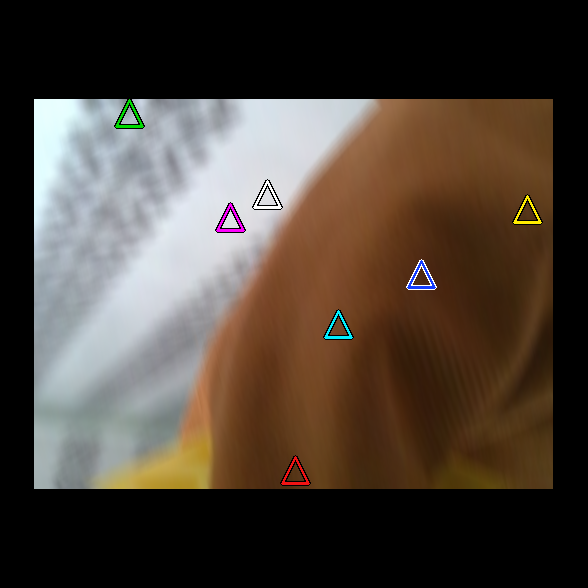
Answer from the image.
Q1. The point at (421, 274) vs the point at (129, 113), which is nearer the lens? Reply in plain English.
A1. For the point at (421, 274) versus the point at (129, 113), closer to the camera is the point at (421, 274).

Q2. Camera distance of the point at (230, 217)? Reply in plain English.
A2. Along the camera's viewing axis, the point at (230, 217) is 0.301 m out.

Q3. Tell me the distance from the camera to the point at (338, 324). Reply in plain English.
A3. The point at (338, 324) has a depth from the camera of 0.064 m.

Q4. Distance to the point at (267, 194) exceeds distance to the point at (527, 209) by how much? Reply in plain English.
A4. Relative to the point at (527, 209), the point at (267, 194) is further back by 0.218 m.

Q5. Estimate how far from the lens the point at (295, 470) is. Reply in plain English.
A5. The estimated depth of the point at (295, 470) from the camera is 0.061 m.

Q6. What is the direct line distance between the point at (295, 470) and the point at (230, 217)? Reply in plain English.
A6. distance from the point at (295, 470) to the point at (230, 217) is roughly 0.256 m

